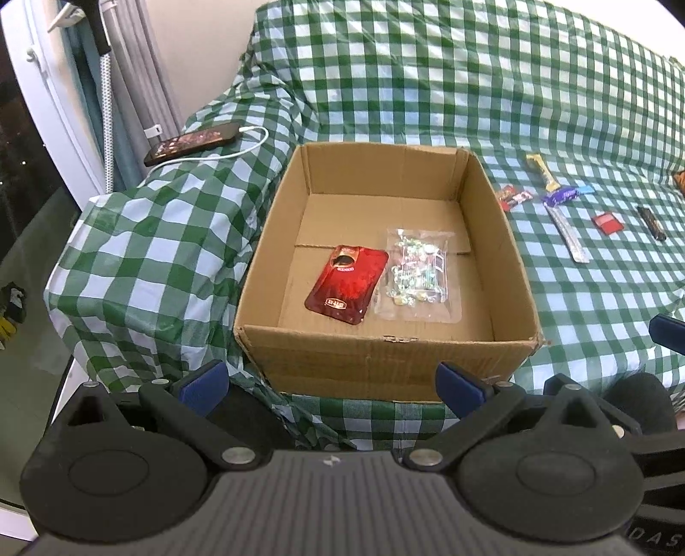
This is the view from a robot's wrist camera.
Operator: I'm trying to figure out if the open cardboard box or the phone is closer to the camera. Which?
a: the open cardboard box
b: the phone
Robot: a
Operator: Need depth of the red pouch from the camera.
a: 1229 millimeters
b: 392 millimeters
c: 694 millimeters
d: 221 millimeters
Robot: b
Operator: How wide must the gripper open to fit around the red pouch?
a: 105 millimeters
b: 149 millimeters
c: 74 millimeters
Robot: c
